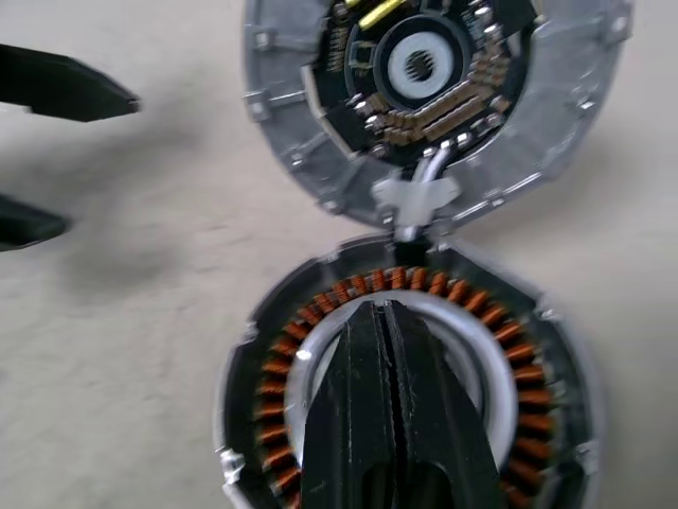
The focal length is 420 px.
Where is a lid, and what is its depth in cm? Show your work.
Position in the image: (366, 89)
Edges: (251, 114), (594, 114)
Span in the image = 594 - 251 = 343 px
Physical span ≈ 8.6 cm
Distance from the camera = focal length * physical span / span in the image = 420 * 8.6 / 343 = 10.5 cm
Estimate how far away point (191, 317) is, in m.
0.154
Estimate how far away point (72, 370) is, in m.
0.150
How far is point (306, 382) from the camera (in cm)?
10.4
